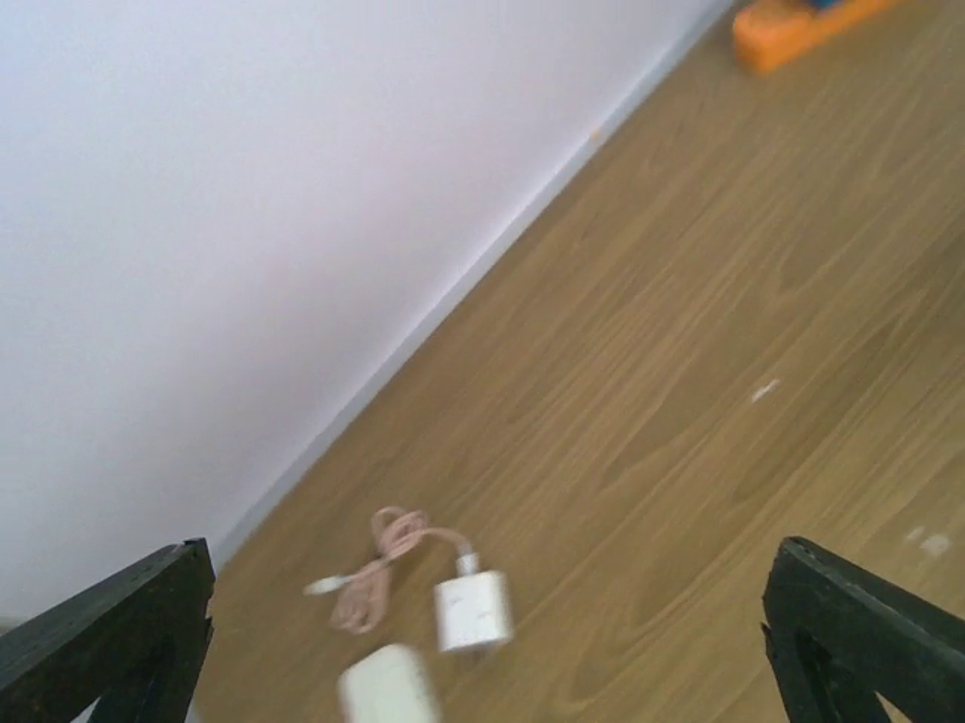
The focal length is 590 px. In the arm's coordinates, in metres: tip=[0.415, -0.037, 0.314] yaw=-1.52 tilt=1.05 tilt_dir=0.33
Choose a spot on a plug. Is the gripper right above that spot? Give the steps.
Plug: at (474, 618)
Spot straight below the gripper: (724, 674)
Offset right in the image: about -0.141 m
Offset up in the image: about 0.036 m
Image right, in the arm's axes = (cos(yaw), sin(yaw)) = (cos(-1.52), sin(-1.52)) = (0.051, -0.999)
Image up, in the arm's axes = (-sin(yaw), cos(yaw)) = (0.999, 0.051)
Move = offset right * image right + offset up * image up = -0.141 * (0.051, -0.999) + 0.036 * (0.999, 0.051) = (0.029, 0.143) m
New position = tip + move = (0.415, -0.037) + (0.029, 0.143) = (0.444, 0.106) m
Length of the move = sqrt(0.029^2 + 0.143^2) = 0.146 m
Lined up (within 0.02 m)? 0.146 >= 0.02, so no
